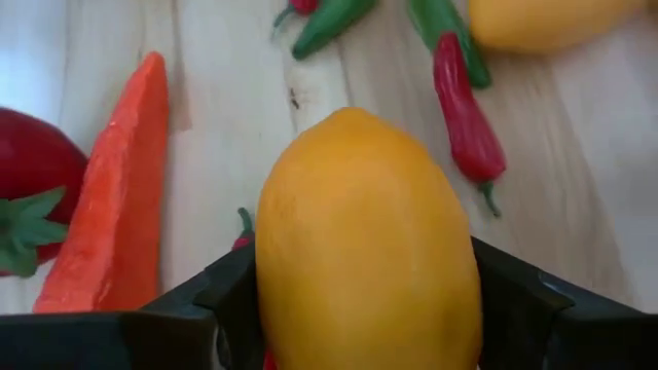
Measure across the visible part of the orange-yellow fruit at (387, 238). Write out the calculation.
Physical span ≈ 5.3 cm
Edge pixels: (257, 238), (469, 238)
Apparent span = 469 − 257 = 212 px
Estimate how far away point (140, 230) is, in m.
0.135
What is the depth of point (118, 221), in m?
0.128
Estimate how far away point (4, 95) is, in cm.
19.0
